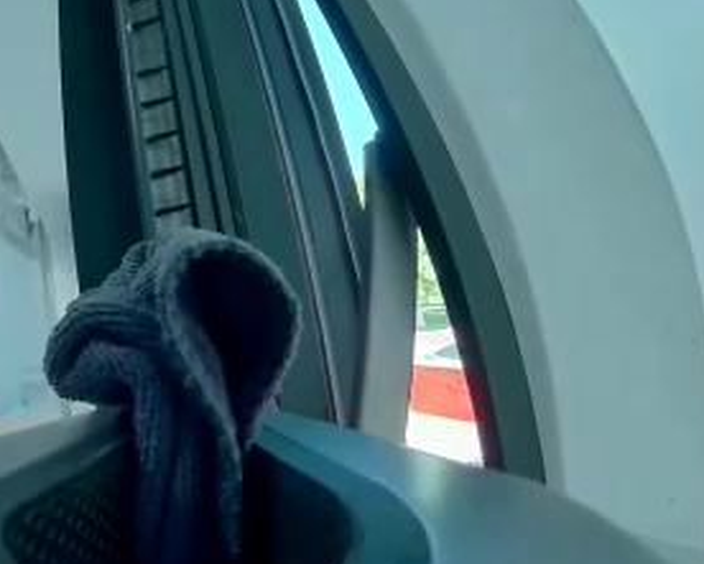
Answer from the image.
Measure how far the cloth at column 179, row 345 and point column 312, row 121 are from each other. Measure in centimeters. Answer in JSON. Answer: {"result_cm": 17.3}
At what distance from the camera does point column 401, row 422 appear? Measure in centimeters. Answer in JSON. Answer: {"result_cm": 18.7}
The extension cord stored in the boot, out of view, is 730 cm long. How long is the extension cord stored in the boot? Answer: 730 cm
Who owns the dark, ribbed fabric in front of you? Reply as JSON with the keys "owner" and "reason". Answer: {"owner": null, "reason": "The photo doesn't show who owns the fabric."}
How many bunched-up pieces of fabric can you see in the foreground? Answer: Just one.
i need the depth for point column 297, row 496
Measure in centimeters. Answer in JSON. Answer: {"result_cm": 8.2}
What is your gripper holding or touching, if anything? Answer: I can't tell from this view, as no gripper fingers can be clearly made out gripping anything.
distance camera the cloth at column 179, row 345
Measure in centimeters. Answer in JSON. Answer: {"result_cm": 7.3}
